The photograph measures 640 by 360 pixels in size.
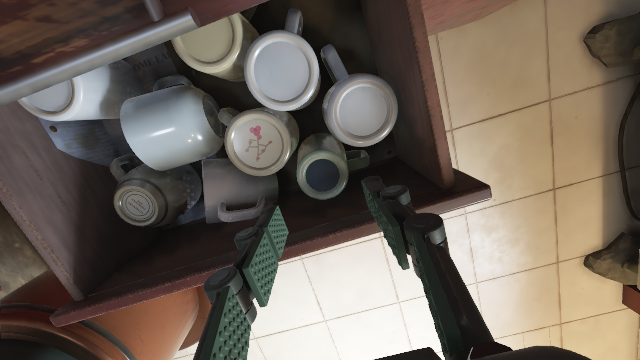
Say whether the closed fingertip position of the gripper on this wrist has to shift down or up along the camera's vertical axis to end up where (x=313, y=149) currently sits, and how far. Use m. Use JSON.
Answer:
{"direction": "up", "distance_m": 0.059}

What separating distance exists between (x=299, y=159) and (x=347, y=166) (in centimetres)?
5.6

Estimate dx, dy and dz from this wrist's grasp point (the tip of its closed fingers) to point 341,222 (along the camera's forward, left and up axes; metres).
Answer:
(0.078, -0.018, -0.015)

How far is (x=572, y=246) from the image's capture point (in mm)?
922

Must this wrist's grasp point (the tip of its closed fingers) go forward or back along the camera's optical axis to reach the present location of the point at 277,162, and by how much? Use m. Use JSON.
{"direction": "forward", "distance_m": 0.112}

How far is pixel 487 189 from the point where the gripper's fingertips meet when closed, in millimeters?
155

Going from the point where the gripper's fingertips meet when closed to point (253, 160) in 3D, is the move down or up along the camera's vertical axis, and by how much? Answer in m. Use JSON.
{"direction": "up", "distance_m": 0.047}

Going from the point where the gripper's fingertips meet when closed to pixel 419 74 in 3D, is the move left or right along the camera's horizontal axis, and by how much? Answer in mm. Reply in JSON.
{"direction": "right", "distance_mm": 80}

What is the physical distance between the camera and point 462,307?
0.070 m

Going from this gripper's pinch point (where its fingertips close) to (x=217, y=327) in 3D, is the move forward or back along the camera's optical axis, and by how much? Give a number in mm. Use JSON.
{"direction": "back", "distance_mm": 82}

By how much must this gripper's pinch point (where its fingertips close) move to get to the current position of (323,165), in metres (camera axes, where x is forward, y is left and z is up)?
(0.105, -0.001, 0.041)

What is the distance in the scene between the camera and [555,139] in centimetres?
81.0

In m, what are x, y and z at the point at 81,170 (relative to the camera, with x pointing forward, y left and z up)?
(0.314, 0.294, 0.012)

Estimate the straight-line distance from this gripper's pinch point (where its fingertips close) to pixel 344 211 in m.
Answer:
0.099

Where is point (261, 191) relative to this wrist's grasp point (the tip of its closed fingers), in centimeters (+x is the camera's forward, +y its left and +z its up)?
(15.2, 7.6, 1.1)

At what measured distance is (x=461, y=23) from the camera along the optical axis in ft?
1.806

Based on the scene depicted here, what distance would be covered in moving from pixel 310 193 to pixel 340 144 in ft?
0.315

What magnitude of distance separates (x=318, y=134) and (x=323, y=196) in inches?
4.23

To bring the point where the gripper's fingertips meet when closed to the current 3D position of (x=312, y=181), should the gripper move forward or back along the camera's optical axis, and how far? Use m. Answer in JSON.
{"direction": "forward", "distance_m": 0.110}

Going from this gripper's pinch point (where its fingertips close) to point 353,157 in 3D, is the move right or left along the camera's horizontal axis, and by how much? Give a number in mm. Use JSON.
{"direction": "right", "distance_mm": 43}
